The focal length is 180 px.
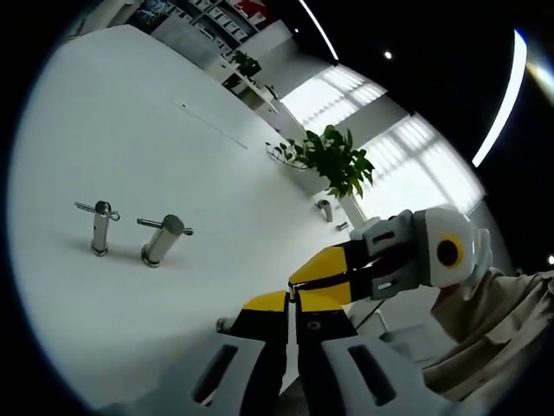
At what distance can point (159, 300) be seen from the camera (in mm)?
125

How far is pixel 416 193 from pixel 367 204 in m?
0.731

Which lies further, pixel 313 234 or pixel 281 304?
pixel 313 234

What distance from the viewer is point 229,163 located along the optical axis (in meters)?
0.403

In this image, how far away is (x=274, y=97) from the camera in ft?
10.834

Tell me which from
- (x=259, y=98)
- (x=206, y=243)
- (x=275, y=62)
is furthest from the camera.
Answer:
(x=275, y=62)

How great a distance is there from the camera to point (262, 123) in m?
1.066

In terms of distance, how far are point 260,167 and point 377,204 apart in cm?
214.5

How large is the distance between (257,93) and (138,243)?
3.365 m

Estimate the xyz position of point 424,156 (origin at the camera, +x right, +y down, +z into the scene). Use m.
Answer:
(1.937, -0.791, 2.026)

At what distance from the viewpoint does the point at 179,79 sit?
403 millimetres

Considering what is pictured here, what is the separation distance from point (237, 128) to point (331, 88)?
3.623 meters

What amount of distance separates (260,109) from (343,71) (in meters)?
2.214

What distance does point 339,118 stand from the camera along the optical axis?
2.926 m

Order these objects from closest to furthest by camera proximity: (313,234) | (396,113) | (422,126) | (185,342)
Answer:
(185,342), (313,234), (422,126), (396,113)

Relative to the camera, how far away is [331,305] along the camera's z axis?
0.085 meters

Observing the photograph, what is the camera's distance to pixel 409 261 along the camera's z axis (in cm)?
14.9

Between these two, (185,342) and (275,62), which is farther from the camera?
(275,62)

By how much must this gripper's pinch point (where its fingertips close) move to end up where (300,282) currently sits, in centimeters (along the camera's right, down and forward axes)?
(0.5, -0.4, 1.9)

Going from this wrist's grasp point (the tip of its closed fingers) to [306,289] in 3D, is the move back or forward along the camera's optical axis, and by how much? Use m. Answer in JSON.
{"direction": "forward", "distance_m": 0.020}

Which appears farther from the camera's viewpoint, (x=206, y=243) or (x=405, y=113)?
(x=405, y=113)

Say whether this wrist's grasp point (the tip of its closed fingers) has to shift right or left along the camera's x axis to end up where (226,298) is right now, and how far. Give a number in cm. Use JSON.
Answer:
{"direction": "left", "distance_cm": 8.0}

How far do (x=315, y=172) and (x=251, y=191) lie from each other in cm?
47.6

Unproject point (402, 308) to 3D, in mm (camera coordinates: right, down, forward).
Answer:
(1414, 1203, 1737)

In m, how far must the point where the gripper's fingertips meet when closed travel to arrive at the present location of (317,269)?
0.030

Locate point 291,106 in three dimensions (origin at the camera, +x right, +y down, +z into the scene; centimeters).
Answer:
(3.6, -233.4, 359.3)

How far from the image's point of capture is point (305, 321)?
0.238 feet
